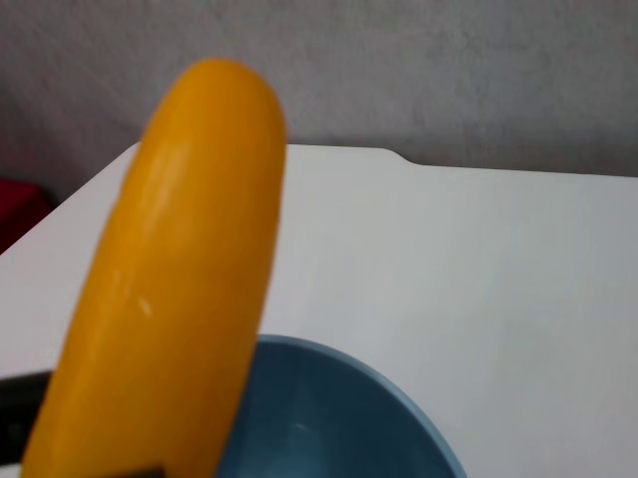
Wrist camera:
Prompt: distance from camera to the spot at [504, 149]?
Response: 57.8 cm.

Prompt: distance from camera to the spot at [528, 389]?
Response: 37.0 cm.

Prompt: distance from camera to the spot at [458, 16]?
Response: 49.6 cm.

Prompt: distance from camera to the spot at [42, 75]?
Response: 84.4 cm.

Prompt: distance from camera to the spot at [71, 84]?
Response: 83.0 cm.

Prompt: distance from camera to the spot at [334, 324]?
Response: 46.6 cm.

